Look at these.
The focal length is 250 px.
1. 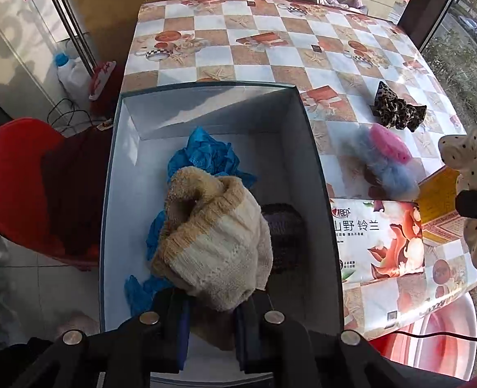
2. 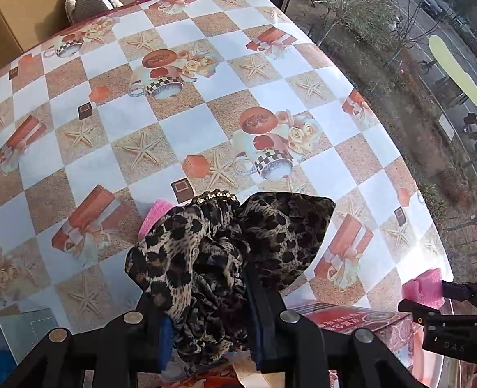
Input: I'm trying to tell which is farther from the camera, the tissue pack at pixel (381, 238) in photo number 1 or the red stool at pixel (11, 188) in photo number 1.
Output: red stool
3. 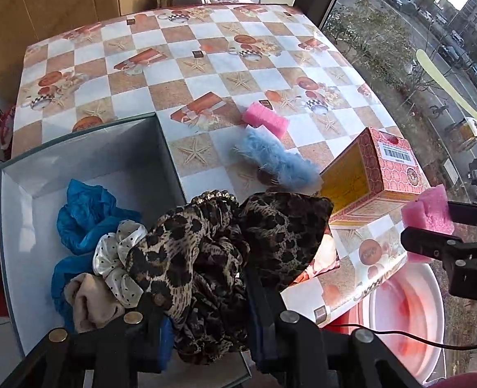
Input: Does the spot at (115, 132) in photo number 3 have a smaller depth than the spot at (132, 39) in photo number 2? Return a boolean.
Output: true
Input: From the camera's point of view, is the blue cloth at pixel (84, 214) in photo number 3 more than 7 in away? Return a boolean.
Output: true
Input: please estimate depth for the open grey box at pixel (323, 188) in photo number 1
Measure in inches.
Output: 9
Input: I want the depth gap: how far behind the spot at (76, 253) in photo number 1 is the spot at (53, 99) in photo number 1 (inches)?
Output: 12
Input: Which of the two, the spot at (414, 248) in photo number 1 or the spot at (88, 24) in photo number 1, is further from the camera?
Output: spot at (88, 24) in photo number 1
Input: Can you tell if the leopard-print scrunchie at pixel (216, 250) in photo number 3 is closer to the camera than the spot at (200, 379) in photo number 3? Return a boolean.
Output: true
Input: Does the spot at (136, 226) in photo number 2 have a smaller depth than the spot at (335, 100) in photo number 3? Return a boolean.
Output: true
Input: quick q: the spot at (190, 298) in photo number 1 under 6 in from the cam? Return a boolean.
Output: true
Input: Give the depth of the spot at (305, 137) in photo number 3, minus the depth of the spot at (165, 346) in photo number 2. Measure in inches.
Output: 14
